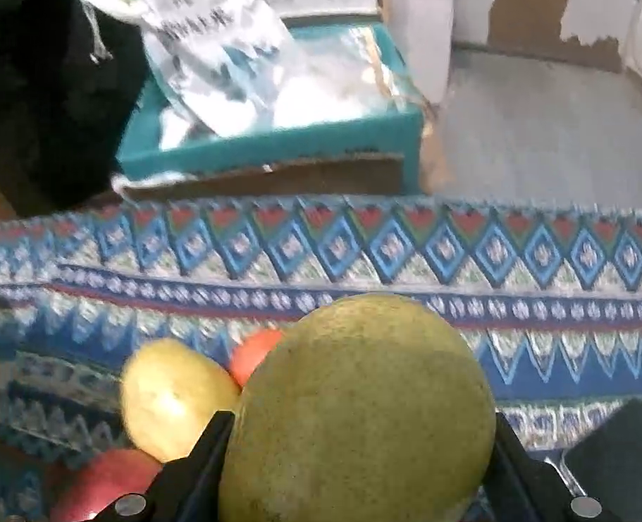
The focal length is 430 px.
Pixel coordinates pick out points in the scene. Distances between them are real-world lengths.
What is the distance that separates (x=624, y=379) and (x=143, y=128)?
582 mm

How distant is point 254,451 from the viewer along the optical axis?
0.264 ft

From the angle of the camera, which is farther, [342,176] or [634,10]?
[634,10]

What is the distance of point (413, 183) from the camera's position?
20.40 inches

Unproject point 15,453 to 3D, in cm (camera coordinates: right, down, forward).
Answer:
(-20.3, 11.6, 21.0)

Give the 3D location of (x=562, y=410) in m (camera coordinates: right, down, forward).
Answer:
(0.145, 0.088, 0.223)

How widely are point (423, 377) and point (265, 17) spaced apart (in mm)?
610

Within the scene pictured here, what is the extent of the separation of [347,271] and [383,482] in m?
0.223

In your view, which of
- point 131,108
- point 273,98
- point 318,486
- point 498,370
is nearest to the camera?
point 318,486

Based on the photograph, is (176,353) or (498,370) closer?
(176,353)

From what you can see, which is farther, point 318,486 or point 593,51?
point 593,51

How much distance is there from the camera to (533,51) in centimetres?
136.6

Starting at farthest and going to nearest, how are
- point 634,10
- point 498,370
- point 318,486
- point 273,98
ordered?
1. point 634,10
2. point 273,98
3. point 498,370
4. point 318,486

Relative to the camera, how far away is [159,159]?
0.461 meters

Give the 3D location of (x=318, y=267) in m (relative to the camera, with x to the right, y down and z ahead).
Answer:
(-0.002, 0.004, 0.298)

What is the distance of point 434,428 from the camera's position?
0.257 feet

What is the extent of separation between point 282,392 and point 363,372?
0.017m

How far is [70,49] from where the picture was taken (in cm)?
53.4

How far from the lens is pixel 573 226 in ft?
0.927

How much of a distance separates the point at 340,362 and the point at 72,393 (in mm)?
240

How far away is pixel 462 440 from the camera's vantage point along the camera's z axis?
8.1cm

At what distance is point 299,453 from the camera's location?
0.075 metres

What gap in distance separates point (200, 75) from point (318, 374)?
0.510 metres
